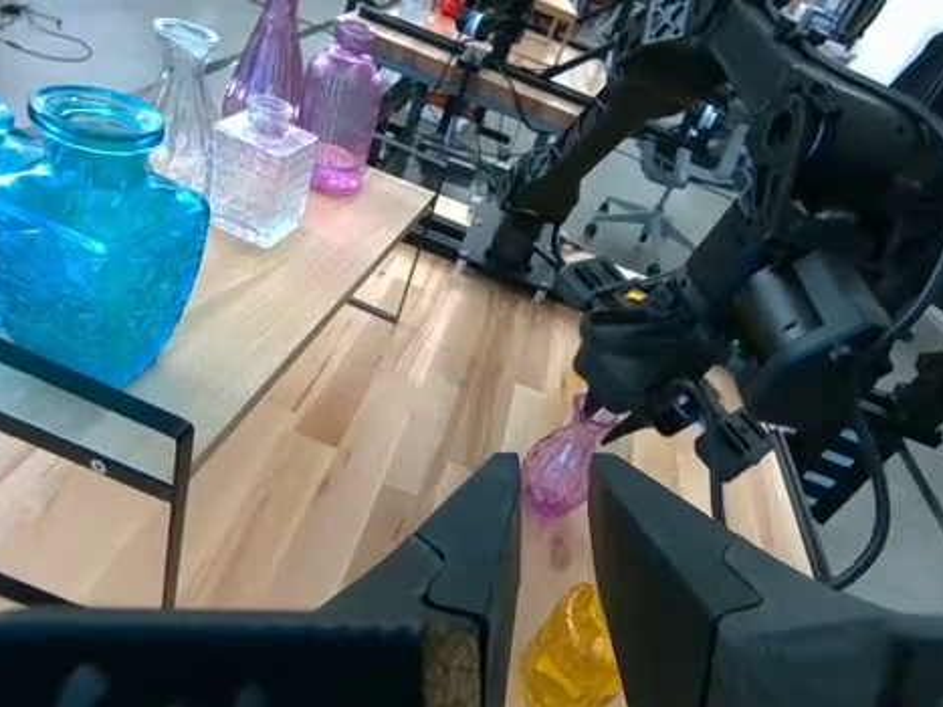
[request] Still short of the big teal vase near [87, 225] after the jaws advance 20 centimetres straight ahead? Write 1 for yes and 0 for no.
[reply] 0
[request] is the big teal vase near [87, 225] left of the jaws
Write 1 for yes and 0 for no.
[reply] 1
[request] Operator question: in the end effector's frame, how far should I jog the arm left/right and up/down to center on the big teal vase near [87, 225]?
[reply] 17.1 centimetres left / 2.2 centimetres up
